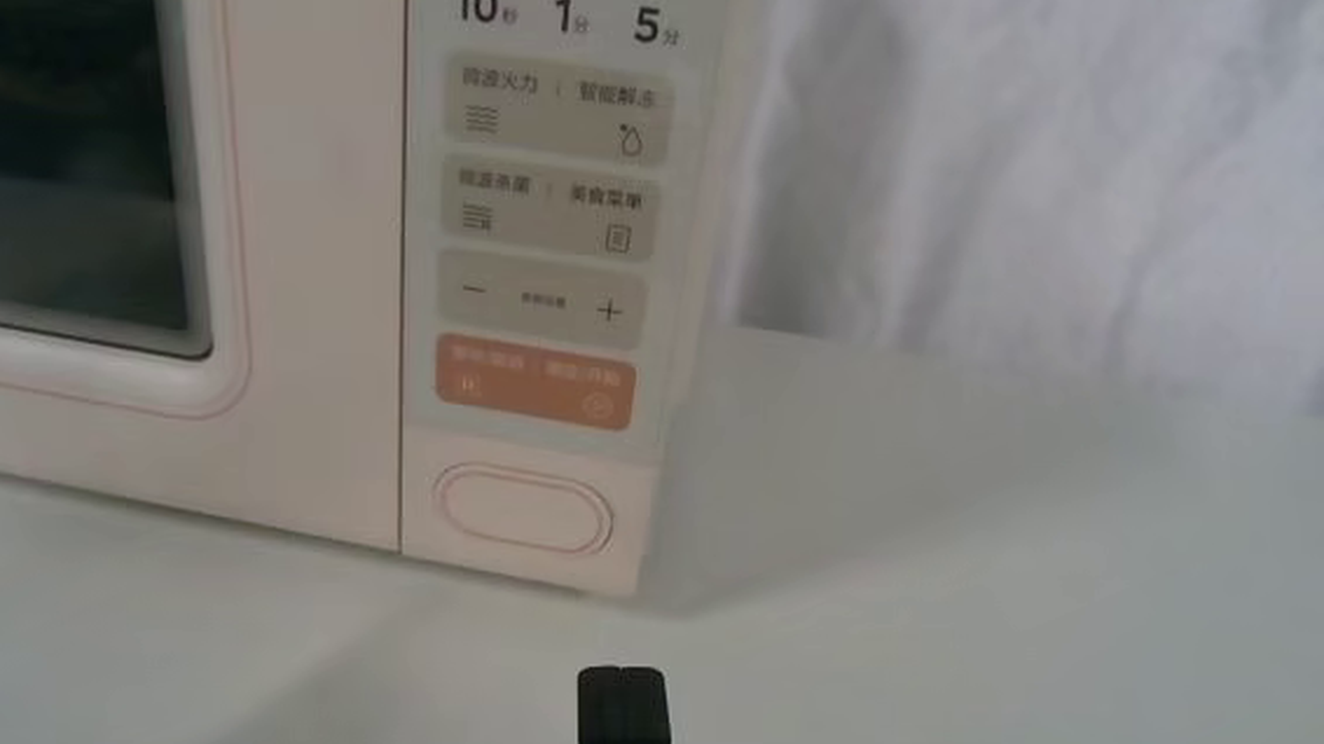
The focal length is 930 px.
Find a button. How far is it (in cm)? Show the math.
Pixel: (499, 506)
Edges: (437, 493), (612, 525)
Size in the image = √((612 − 437)² + (525 − 493)²) = 178 px
Physical size ≈ 5.7 cm
Distance from the camera = focal length × physical size / size in the image = 930 × 5.7 / 178 = 29.8 cm
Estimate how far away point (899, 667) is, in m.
0.307
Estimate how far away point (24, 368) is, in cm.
30.3
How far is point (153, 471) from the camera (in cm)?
31.4
